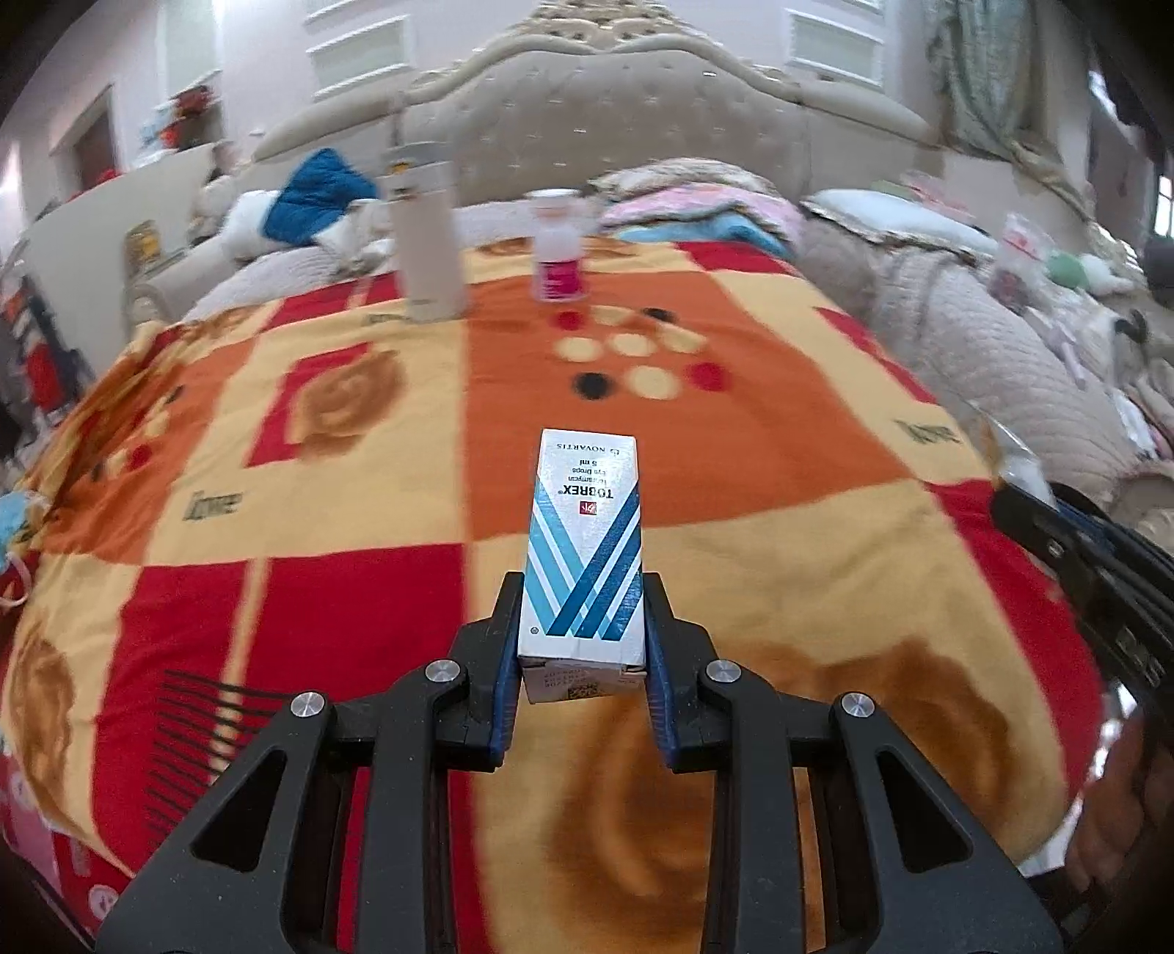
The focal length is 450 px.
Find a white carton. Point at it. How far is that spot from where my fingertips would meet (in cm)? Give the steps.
Where the fingertips would meet: pixel (578, 598), depth ≈ 13.1 cm
White carton: pixel (580, 634), depth ≈ 9.3 cm
Ahead = object depth - fingertip depth = 9.3 - 13.1 = -3.8 cm
Right of the fingertips ≈ 0.0 cm
Down from the fingertips ≈ -0.2 cm
Straight-line distance = sqrt(ahead^2 + right^2 + down^2) = sqrt((-3.8)^2 + 0.0^2 + (-0.2)^2) = 3.8 cm
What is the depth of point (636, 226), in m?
0.938
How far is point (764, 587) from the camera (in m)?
0.187
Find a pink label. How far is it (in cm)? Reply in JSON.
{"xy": [560, 282], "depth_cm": 39.0}
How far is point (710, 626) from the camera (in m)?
0.177
